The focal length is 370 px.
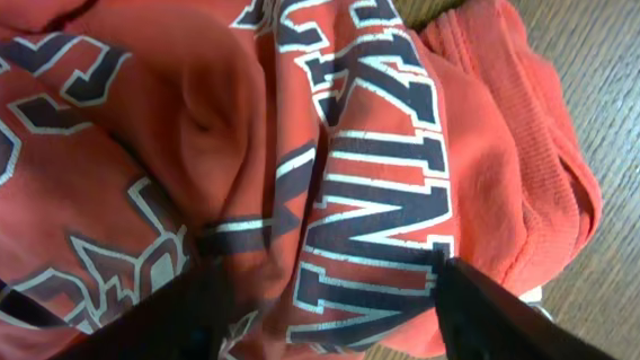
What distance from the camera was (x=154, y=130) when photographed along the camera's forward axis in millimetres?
106

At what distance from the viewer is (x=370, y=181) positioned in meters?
0.092

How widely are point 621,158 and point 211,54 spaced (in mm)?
143

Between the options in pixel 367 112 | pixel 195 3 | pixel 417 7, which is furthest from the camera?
pixel 417 7

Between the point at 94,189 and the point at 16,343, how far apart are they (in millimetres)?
106

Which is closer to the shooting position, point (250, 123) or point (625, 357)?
point (250, 123)

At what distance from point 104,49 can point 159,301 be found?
0.086m

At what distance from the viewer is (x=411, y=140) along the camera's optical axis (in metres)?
0.093

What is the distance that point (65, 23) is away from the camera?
0.124 m

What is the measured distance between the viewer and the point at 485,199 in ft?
0.358

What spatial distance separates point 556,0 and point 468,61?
1.49 inches

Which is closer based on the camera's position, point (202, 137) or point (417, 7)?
point (202, 137)

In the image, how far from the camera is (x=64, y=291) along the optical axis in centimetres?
11.7

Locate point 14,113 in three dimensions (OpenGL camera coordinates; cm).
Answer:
(-8.4, 1.8, -10.3)

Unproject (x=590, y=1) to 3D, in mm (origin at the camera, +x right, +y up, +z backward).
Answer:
(92, 61, -121)

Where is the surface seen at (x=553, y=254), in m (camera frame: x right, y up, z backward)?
(0.073, -0.023, -0.111)

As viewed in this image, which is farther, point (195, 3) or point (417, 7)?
point (417, 7)

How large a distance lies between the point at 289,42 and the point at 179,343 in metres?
0.075

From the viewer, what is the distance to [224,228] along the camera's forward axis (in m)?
0.104

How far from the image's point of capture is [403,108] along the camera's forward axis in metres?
0.093

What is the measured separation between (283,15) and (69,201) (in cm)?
7.9

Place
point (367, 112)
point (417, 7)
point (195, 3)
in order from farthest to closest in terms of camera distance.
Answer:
point (417, 7) → point (195, 3) → point (367, 112)

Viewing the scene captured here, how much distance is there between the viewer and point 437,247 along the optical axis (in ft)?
0.301
